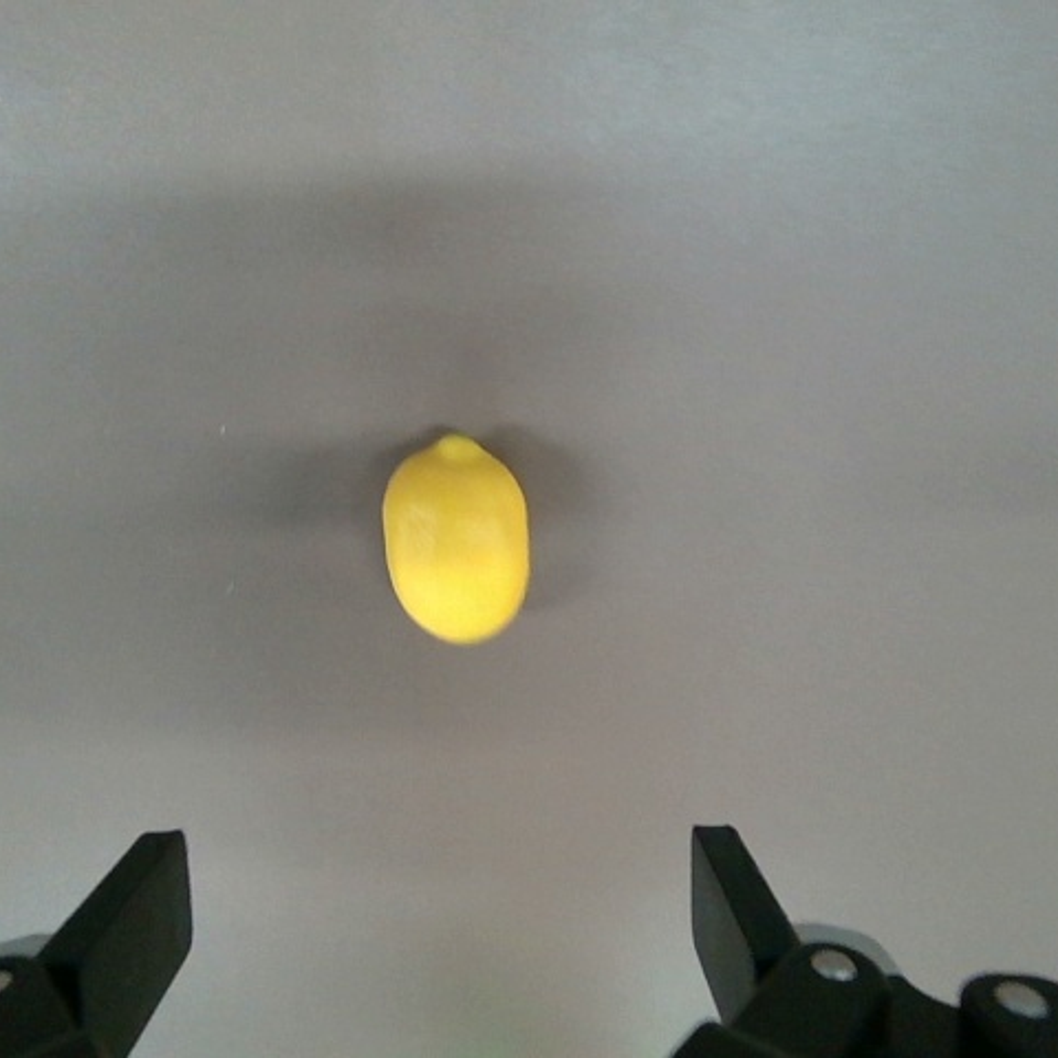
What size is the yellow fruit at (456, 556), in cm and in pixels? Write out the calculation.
Real size ≈ 8.8 cm
Edge pixels: (456, 435), (456, 642)
Size in the image = 642 - 435 = 207 px
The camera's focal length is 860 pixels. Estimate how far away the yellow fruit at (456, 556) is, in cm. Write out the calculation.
Distance from the camera = focal length · real size / size in the image = 860 · 8.8 / 207 = 36.6 cm
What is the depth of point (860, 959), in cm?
10.4
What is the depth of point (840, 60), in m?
0.31
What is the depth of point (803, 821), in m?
0.45
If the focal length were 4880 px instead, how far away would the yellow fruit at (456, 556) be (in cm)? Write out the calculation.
Distance from the camera = focal length · real size / size in the image = 4880 · 8.8 / 207 = 207.5 cm
